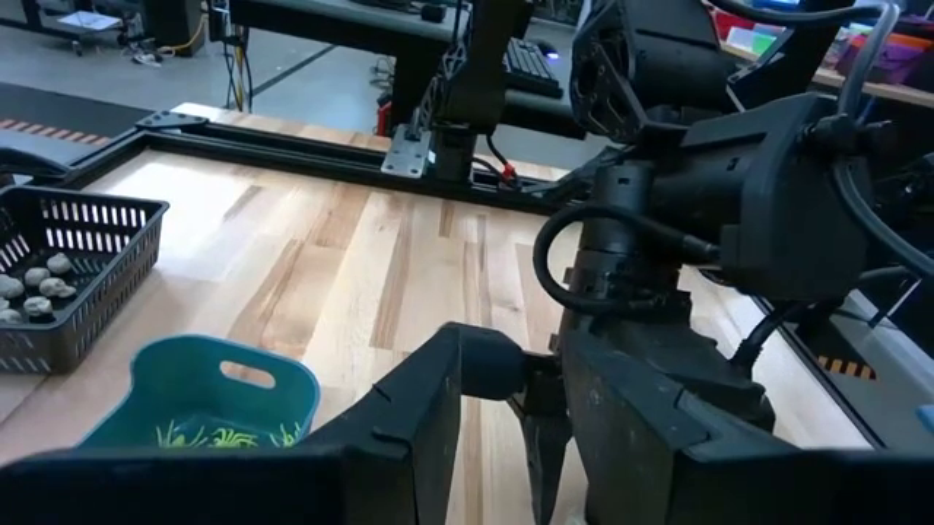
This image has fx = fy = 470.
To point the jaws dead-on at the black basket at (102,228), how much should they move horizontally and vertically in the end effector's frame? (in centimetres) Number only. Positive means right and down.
[-30.7, 4.4]
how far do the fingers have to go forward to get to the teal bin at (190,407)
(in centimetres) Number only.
13.2
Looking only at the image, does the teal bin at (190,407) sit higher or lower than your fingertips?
lower
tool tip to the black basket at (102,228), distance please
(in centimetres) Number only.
40.9
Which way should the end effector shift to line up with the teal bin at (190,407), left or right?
left
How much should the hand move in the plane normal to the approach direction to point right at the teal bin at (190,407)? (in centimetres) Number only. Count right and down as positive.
[-17.5, 11.6]
